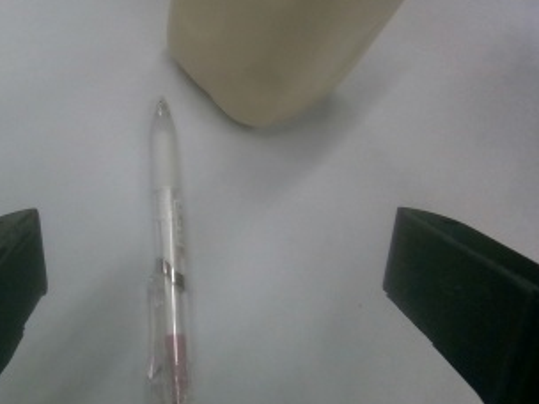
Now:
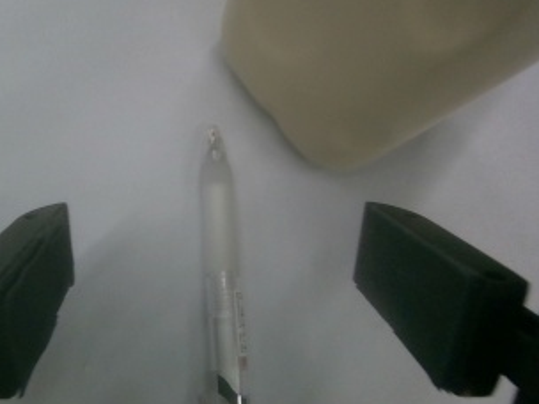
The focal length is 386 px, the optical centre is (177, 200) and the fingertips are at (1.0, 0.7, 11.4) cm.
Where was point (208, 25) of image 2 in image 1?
[159, 34]
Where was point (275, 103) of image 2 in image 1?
[205, 76]
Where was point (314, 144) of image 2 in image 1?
[236, 102]
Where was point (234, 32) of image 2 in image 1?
[174, 27]
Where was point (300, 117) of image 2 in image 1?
[223, 81]
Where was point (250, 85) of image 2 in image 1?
[188, 68]
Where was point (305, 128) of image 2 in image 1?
[227, 89]
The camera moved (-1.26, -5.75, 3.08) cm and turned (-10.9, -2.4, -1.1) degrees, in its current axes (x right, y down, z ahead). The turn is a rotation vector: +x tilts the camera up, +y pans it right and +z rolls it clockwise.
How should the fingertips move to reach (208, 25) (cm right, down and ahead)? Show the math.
Match in image 1: (159, 34)
Lens distortion: small
With the camera's turn undone = (159, 34) rotated by (10.9, 2.4, 1.1) degrees = (178, -62)
Shift in y = -62 - 25 = -87 px
Pixels from centre = -62 - 200 = -262 px
Depth = (focal length * move down - pixels from centre * move ahead) / shift = (386 * (-5.75) - (-262) * 3.08) / (-87) = (-2219.5 - (-806.96)) / (-87) = -1412.54 / (-87) = 16.2 cm
Right of the camera = (x - centre x) * depth / focal length = (208 - 177) * 16.2 / 386 = 1.3 cm
Down from the camera = (y - centre y) * depth / focal length = (25 - 200) * 16.2 / 386 = -7.3 cm
Offset = (right, down, depth) - fingertips = (1.3, -7.3, 16.2) - (1.0, 0.7, 11.4) = (0.3, -8.0, 4.8) cm
Between the fingers? no
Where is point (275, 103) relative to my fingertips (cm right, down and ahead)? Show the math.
Match in image 1: (205, 76)
Lens distortion: small
With the camera's turn undone = (205, 76) rotated by (10.9, 2.4, 1.1) degrees = (228, -11)
Shift in y = -11 - 103 = -114 px
Pixels from centre = -11 - 200 = -211 px
Depth = (focal length * move down - pixels from centre * move ahead) / shift = (386 * (-5.75) - (-211) * 3.08) / (-114) = (-2219.5 - (-649.88)) / (-114) = -1569.62 / (-114) = 13.8 cm
Right of the camera = (x - centre x) * depth / focal length = (275 - 177) * 13.8 / 386 = 3.5 cm
Down from the camera = (y - centre y) * depth / focal length = (103 - 200) * 13.8 / 386 = -3.5 cm
Offset = (right, down, depth) - fingertips = (3.5, -3.5, 13.8) - (1.0, 0.7, 11.4) = (2.5, -4.2, 2.4) cm
Between the fingers? no
